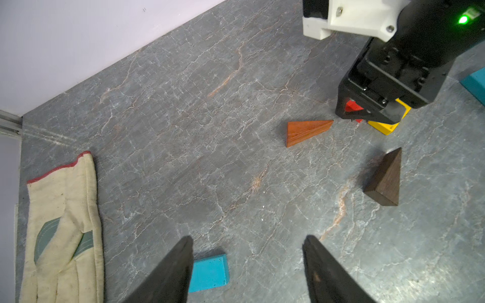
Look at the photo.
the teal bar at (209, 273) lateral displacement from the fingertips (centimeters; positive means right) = -4.4
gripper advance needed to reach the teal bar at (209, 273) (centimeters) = 6.1
